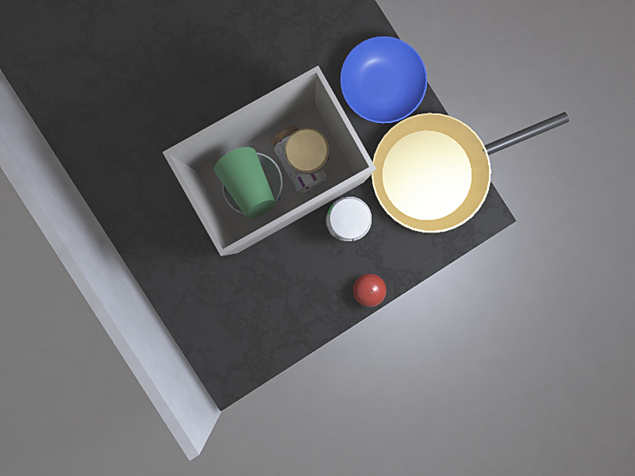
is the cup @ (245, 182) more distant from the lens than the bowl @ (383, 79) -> No
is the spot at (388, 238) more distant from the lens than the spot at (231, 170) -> Yes
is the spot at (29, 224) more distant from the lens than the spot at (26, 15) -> Yes
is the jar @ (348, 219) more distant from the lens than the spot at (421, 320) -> No
